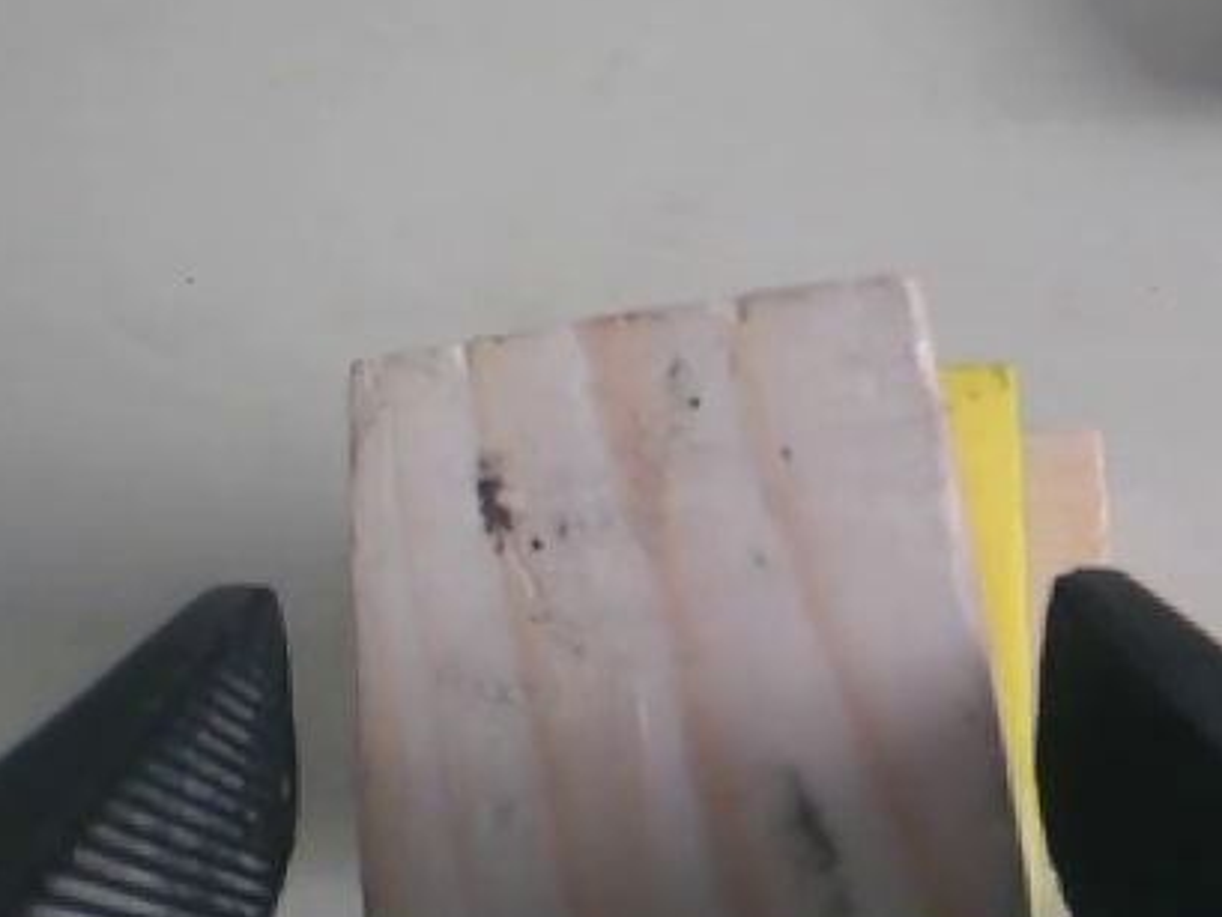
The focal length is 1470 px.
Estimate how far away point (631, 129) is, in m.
0.34
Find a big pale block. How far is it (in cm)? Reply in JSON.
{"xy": [682, 700], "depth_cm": 10.5}
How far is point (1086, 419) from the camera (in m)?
0.30
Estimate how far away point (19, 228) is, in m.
0.37
